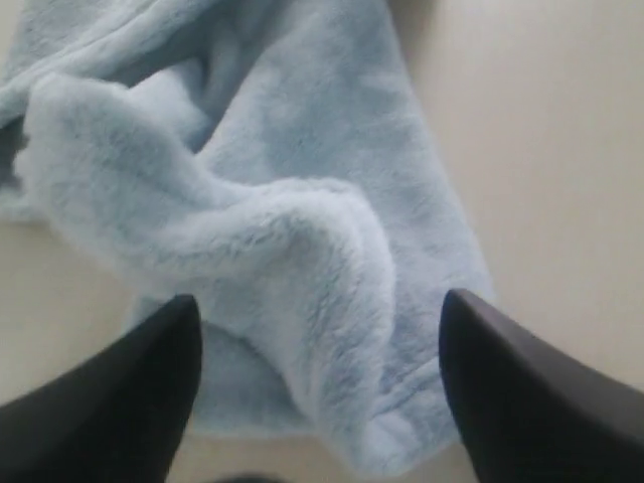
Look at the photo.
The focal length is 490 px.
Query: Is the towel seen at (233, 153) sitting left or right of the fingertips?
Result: Hmm, left.
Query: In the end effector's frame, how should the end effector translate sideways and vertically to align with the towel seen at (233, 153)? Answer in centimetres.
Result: You'd move 3.6 centimetres left and 2.7 centimetres up.
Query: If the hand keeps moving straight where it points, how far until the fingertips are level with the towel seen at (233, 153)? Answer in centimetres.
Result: 9.6 centimetres.
